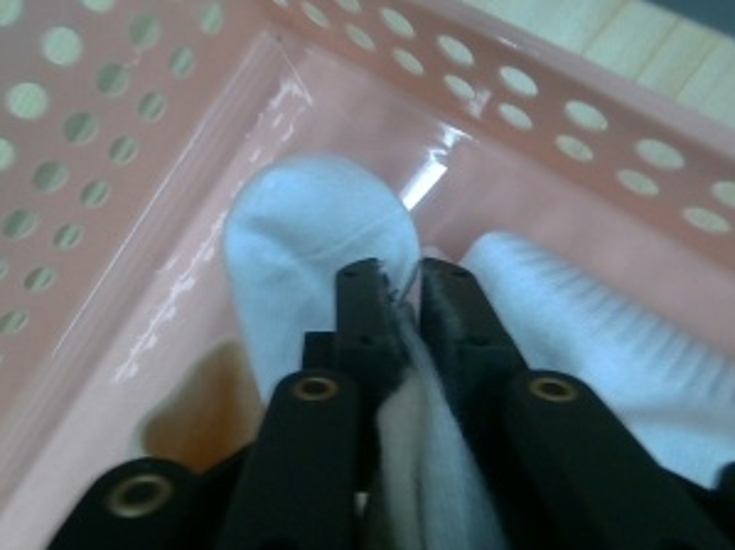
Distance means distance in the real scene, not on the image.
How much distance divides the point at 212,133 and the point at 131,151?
0.025 m

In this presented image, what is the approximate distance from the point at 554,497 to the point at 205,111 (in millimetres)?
147

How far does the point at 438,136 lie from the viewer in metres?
0.147

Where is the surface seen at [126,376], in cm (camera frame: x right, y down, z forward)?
(-7.5, 3.2, 16.4)

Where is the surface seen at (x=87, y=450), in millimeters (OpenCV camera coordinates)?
(-88, 55, 165)

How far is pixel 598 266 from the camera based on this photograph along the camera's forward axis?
0.133 meters

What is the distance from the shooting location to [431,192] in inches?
5.74

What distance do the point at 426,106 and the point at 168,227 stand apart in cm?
8.7

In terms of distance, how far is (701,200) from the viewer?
0.103m

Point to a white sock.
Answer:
(325, 229)

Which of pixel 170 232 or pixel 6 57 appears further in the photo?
pixel 170 232

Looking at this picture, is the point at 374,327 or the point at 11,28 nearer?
the point at 374,327

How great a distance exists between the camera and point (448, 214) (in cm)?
14.4

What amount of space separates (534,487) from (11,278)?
0.144 metres

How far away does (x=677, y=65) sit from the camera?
0.135 metres

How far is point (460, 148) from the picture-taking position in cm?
14.5

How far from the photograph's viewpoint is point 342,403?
0.068 metres

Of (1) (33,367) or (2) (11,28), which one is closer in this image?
(2) (11,28)
